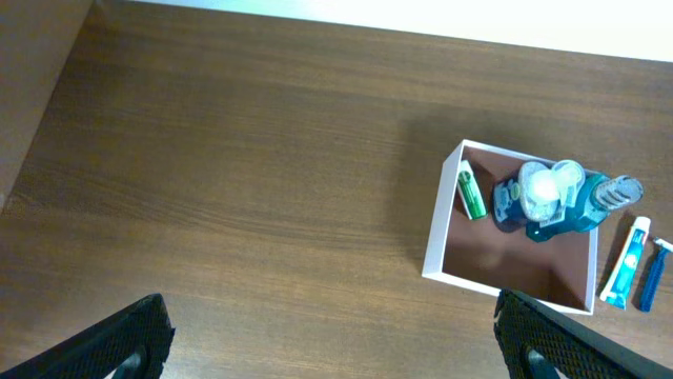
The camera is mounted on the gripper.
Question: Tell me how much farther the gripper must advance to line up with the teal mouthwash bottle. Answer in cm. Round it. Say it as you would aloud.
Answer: Twenty-seven centimetres.

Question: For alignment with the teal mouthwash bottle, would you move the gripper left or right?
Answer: Right.

